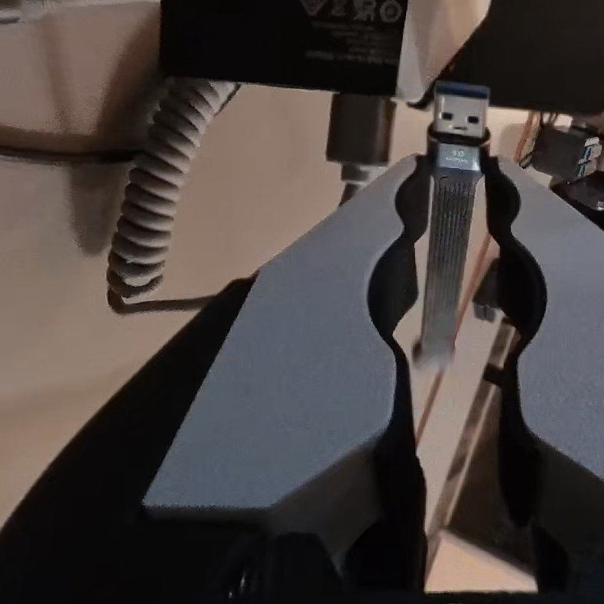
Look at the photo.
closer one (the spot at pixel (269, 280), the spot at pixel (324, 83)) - the spot at pixel (269, 280)
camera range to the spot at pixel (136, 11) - 204 millimetres
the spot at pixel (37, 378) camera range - 237 millimetres
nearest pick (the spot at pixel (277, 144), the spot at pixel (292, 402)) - the spot at pixel (292, 402)
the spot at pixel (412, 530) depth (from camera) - 306 millimetres
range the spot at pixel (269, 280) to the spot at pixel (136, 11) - 144 millimetres
